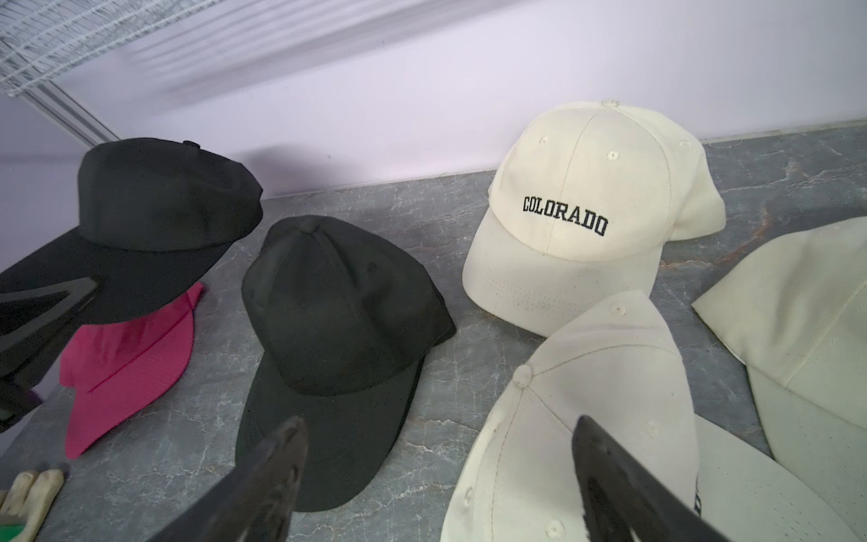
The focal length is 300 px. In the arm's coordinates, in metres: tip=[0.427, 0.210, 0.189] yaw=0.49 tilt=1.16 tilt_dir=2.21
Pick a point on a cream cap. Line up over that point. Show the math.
Cream cap: pixel (586, 399)
Going straight down, the gripper lands at: (493, 477)
Error right in the picture ≈ 0.058 m
Error up in the picture ≈ 0.032 m
Picture right, in the arm's axes = (cos(yaw), sin(yaw)) = (cos(0.49), sin(0.49)) = (0.882, 0.471)
Picture up, in the arm's axes = (-sin(yaw), cos(yaw)) = (-0.471, 0.882)
Move = error right × picture right + error up × picture up = 0.058 × (0.882, 0.471) + 0.032 × (-0.471, 0.882) = (0.036, 0.056) m
Target = tip + move = (0.427, 0.210) + (0.036, 0.056) = (0.463, 0.266) m
Distance to move = √(0.036² + 0.056²) = 0.067 m
Lined up to begin with (within 0.02 m)? 0.067 ≥ 0.02, so no
